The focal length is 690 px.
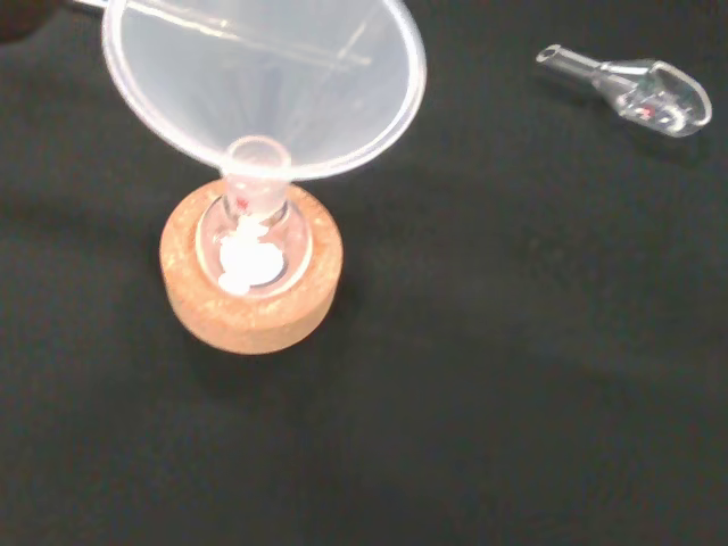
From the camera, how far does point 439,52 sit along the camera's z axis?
0.424 metres

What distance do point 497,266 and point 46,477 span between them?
22.7 centimetres

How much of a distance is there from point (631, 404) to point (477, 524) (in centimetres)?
10.0

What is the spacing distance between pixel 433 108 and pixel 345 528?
23.6 centimetres

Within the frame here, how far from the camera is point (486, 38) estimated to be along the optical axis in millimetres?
437

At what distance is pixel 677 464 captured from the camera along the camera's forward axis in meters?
0.327

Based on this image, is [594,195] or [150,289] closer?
[150,289]

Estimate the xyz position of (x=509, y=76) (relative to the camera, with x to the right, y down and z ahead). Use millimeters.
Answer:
(86, -120, 425)

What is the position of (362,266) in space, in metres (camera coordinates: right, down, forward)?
(-0.002, -0.004, 0.345)

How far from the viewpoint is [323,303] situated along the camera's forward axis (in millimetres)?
304

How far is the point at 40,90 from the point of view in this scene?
1.178 feet

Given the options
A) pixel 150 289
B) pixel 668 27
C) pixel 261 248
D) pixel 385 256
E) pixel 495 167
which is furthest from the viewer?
pixel 668 27

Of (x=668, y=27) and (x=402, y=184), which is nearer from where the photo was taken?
(x=402, y=184)

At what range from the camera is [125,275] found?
321 mm

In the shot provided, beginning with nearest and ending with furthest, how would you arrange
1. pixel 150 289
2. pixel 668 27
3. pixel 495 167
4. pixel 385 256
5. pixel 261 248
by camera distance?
pixel 261 248, pixel 150 289, pixel 385 256, pixel 495 167, pixel 668 27

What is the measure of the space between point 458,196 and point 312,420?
5.83 inches

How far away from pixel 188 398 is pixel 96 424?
3.7 cm

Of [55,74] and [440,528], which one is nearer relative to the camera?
[440,528]

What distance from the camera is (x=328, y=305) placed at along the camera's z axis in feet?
1.042

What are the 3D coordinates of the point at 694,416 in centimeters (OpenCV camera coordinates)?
(15.8, 6.9, 34.0)

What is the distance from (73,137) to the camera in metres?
0.350

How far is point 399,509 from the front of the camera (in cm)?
29.5

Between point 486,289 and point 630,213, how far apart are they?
0.105m
